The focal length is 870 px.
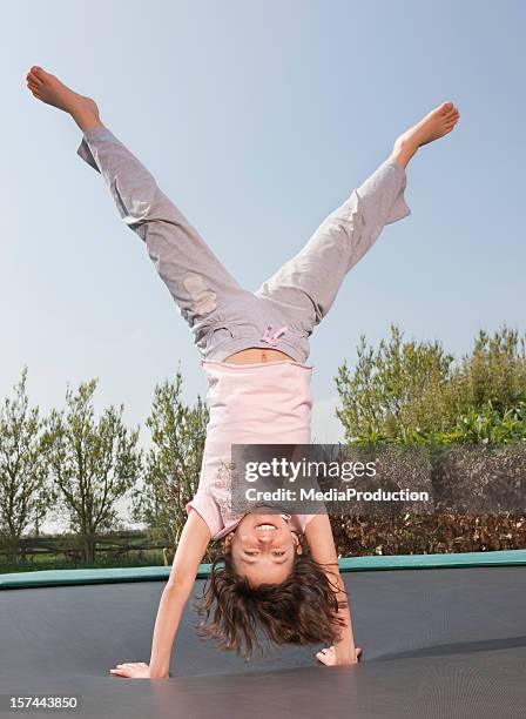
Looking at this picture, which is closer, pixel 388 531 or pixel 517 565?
pixel 517 565

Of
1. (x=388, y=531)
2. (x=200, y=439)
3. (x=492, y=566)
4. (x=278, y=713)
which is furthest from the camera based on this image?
(x=200, y=439)

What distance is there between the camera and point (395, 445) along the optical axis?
5191mm

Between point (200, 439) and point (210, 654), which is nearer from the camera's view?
point (210, 654)

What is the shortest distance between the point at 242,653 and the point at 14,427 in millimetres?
4382

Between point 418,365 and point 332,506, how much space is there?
9.11 ft

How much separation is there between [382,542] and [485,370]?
7.69ft

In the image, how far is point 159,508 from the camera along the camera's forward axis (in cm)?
623

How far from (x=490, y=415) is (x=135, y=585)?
345 centimetres

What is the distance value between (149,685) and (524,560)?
2.44m

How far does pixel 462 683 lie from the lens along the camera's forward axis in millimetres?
1349

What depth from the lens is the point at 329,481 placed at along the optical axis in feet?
16.6

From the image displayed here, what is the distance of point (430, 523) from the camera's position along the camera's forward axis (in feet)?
15.6

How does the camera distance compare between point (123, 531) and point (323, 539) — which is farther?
point (123, 531)

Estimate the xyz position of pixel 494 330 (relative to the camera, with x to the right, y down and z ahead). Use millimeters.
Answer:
(1956, -243, 7309)

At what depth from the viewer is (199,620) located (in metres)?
2.36

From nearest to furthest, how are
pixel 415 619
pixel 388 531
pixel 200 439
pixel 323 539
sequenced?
pixel 323 539
pixel 415 619
pixel 388 531
pixel 200 439

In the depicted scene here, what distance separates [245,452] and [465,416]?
4705 millimetres

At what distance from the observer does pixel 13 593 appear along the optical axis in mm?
3016

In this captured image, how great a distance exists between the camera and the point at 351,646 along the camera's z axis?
166cm

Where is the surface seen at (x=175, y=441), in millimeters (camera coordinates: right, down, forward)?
(-614, 573, 6086)

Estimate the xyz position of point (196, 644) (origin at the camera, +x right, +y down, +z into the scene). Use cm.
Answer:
(-16, 67, 203)

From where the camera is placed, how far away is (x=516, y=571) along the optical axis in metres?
3.29
